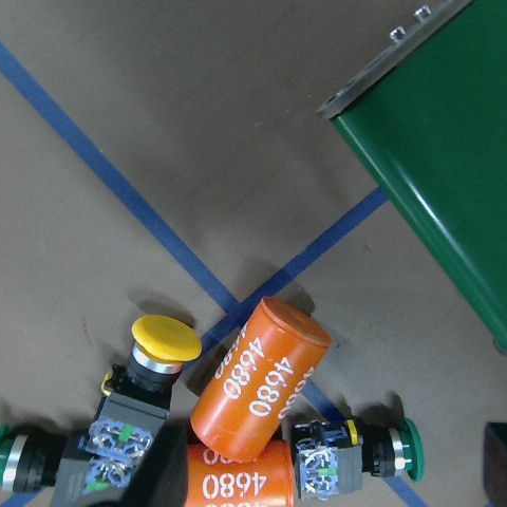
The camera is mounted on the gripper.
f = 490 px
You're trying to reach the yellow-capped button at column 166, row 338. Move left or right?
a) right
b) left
b
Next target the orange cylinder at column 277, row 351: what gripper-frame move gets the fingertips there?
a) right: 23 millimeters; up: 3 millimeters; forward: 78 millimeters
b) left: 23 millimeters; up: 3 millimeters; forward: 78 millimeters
b
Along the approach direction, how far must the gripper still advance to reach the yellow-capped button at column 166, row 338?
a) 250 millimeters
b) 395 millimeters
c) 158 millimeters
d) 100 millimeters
d
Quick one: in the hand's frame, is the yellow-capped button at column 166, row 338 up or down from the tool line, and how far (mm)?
up: 3 millimeters
